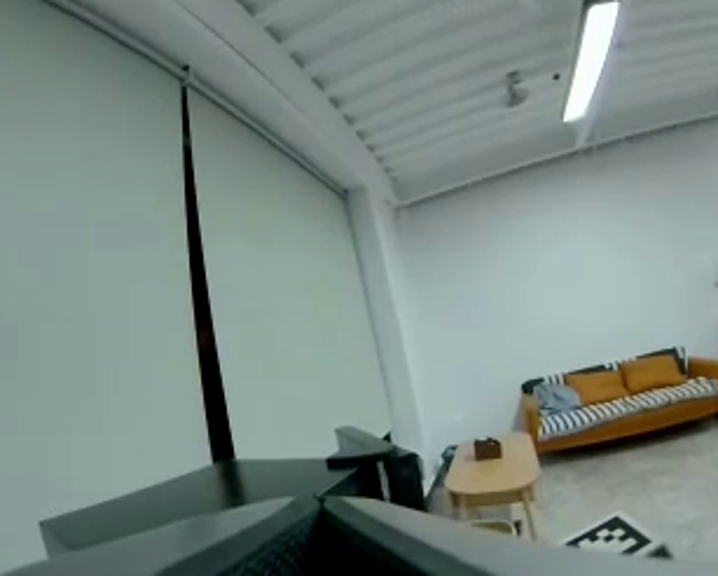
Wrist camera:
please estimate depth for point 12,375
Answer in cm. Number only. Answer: 56.7
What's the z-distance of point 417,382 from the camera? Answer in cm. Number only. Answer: 298.0
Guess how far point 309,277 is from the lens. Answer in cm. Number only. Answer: 211.0
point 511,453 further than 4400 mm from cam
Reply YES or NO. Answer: NO
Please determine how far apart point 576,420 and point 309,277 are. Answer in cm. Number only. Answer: 255.4
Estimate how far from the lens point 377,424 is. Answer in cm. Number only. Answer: 247.5
